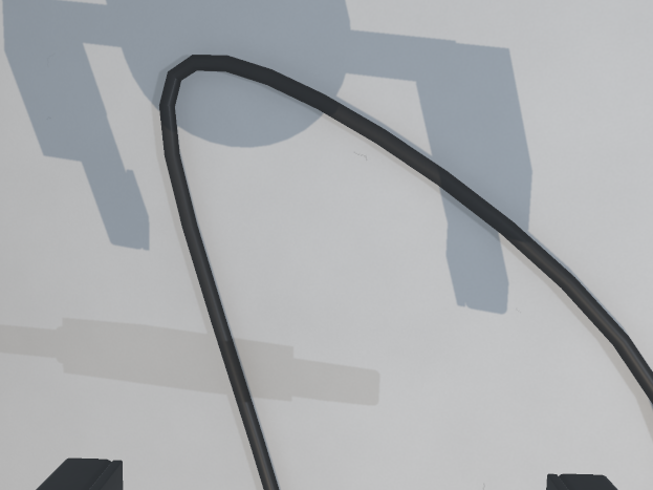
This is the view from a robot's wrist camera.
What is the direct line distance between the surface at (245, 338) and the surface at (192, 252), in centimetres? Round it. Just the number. 3
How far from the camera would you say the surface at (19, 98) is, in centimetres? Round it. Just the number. 20
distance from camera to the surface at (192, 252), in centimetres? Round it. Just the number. 19
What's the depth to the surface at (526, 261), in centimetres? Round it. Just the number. 17
